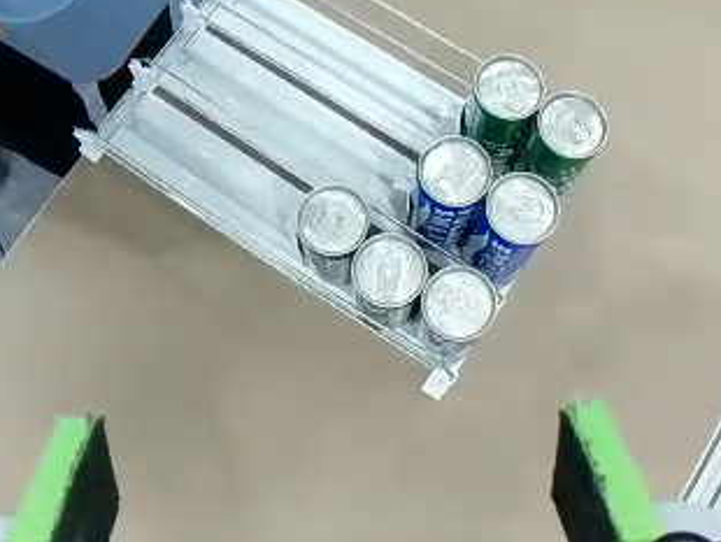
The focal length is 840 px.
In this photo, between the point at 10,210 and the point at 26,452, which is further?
the point at 10,210

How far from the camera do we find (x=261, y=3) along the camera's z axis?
0.743 metres

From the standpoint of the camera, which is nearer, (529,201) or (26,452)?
(529,201)

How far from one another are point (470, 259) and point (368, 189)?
4.31 inches

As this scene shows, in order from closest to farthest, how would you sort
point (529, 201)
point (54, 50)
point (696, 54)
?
1. point (54, 50)
2. point (529, 201)
3. point (696, 54)

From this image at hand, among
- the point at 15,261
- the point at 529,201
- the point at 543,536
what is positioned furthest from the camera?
the point at 15,261

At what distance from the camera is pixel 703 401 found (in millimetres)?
676

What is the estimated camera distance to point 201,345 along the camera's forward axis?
68.3cm

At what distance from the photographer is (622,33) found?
2.450 feet

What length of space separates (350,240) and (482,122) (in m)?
0.134

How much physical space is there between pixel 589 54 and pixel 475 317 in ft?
1.050

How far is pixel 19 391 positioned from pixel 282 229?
0.878 feet

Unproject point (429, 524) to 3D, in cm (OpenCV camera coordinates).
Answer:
(5.6, 20.5, 65.6)

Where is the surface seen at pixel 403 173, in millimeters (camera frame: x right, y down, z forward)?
(37, -83, 709)

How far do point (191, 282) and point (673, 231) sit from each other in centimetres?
42.0

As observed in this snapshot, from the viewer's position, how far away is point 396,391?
2.225 feet

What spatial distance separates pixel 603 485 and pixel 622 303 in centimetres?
59.9

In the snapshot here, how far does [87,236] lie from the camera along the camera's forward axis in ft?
2.305

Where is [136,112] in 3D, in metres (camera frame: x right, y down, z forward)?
(-0.201, -0.139, 0.720)

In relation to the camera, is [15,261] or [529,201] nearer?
[529,201]

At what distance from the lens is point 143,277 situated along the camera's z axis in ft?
2.281

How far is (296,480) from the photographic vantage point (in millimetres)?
662

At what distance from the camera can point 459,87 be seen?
73.0cm
